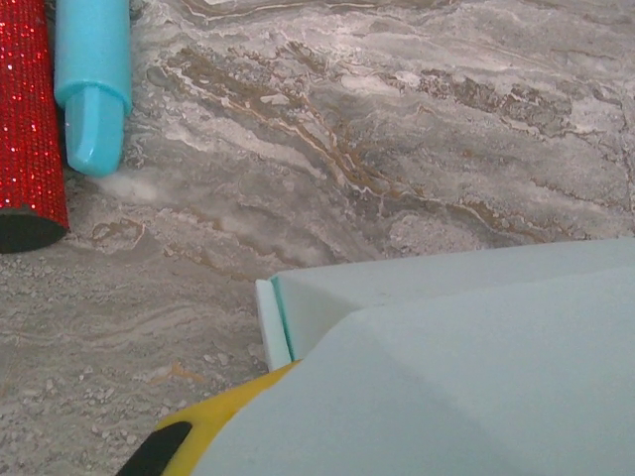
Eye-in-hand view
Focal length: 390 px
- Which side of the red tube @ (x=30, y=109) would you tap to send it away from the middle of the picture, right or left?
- Right
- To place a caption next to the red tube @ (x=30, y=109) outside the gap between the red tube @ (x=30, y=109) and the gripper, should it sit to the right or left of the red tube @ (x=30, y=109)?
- Left
